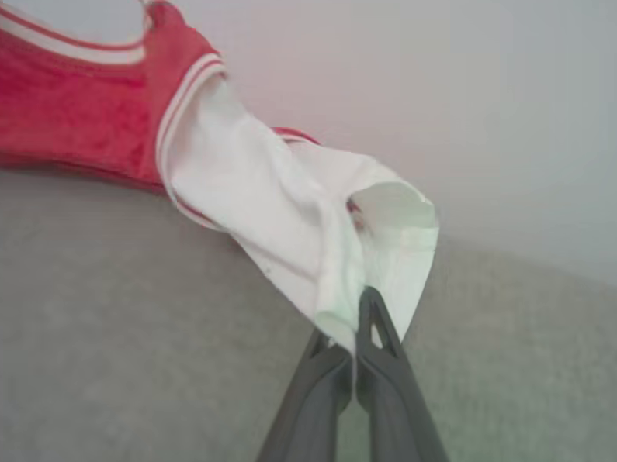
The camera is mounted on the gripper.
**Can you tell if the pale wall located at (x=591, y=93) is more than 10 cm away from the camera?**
yes

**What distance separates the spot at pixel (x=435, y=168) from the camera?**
The camera is 33.7 cm from the spot at pixel (x=435, y=168).

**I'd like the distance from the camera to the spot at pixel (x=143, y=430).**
It's about 12.5 cm away.

